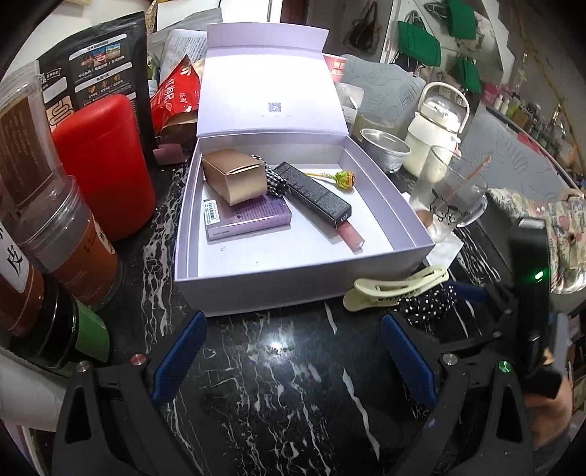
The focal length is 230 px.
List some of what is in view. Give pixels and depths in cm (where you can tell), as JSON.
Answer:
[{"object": "red canister", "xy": [103, 165]}, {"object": "purple pack", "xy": [248, 218], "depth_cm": 22.5}, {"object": "black tube box", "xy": [311, 192], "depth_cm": 24.6}, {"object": "lollipop", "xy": [344, 179], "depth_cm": 28.8}, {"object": "black marble table", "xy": [293, 403], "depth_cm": 14.1}, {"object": "open lilac box", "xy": [293, 282], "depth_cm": 16.1}]

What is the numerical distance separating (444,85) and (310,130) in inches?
10.48

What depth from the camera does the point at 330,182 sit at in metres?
0.310

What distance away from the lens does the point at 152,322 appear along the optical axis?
164mm

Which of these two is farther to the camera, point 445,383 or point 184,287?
point 184,287

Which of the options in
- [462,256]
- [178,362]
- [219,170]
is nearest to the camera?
[178,362]

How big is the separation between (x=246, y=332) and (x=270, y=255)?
0.079 meters

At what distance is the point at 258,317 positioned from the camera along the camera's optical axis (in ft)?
0.599

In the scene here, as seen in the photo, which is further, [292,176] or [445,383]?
[292,176]

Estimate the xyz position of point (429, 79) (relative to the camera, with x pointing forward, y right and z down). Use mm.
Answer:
(1356, 1284, -1581)

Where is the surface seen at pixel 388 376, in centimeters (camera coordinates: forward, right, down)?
(15.7, 8.3, 11.0)

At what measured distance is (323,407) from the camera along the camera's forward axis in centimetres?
14.0

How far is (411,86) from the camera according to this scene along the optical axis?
16.68 inches

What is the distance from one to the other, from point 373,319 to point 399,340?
0.361 ft

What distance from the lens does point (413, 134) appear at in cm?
32.3

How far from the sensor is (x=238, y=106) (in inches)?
10.62

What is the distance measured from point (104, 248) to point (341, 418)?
248mm

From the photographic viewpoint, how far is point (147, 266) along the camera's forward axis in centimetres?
19.7
